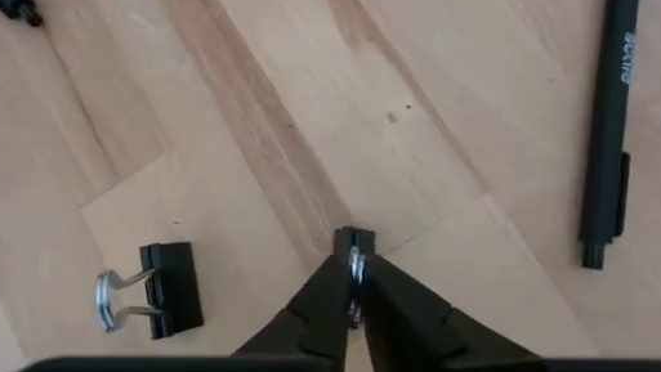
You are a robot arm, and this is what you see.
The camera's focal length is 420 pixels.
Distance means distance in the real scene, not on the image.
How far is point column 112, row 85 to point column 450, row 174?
14.1 cm
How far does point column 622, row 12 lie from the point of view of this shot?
15.4 cm
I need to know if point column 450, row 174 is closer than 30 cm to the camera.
yes
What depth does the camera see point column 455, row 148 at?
15.6 cm
